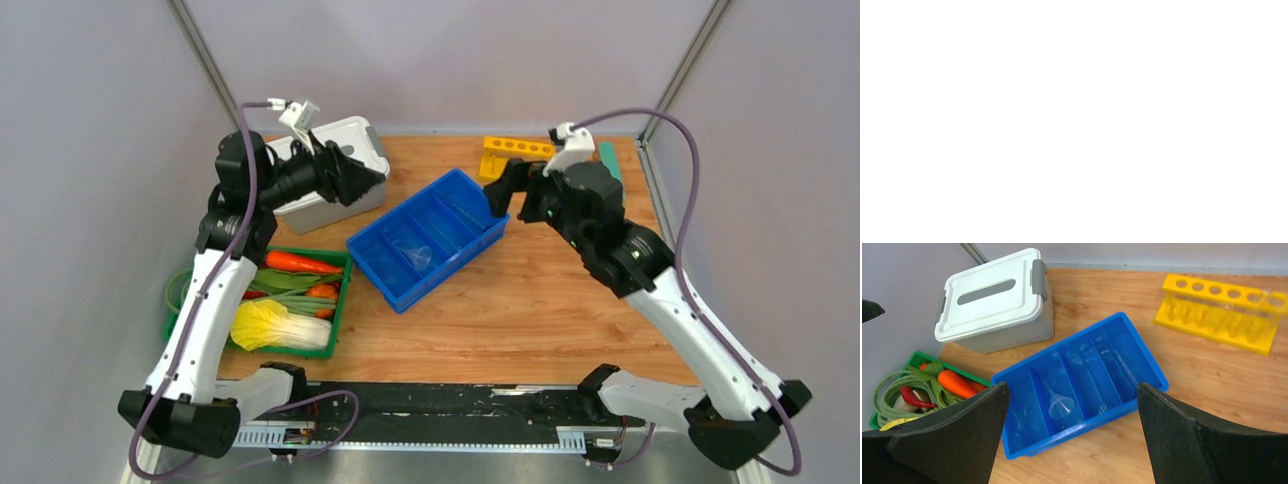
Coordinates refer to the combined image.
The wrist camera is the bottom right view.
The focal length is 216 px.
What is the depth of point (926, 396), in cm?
60.4
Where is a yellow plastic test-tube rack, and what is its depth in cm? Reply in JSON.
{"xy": [1219, 313], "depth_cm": 43.3}
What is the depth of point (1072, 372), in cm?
54.2
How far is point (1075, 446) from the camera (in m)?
0.480
